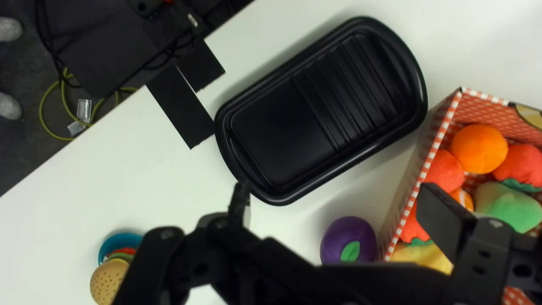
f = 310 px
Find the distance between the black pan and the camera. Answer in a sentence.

That's 41.1 cm.

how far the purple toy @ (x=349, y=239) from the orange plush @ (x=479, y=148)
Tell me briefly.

Approximately 17.7 cm.

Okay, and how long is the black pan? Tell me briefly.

About 26.2 cm, I think.

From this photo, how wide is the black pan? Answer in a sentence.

It measures about 15.7 cm.

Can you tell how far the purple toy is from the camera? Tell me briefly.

37.4 cm or so.

